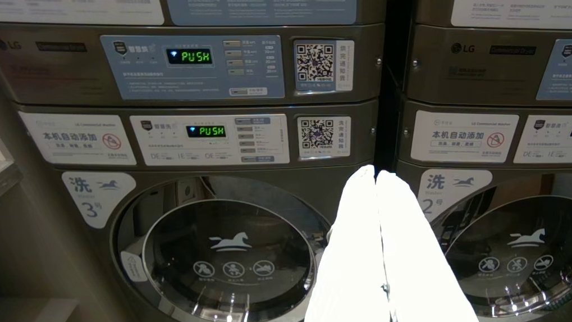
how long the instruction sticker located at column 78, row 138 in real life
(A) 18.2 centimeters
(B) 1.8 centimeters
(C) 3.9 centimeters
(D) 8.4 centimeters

(A) 18.2 centimeters

